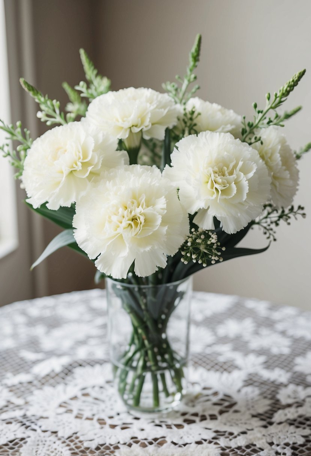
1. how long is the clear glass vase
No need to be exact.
13 cm
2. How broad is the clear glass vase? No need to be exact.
8 cm
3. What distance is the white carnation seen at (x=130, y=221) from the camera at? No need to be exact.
58 cm
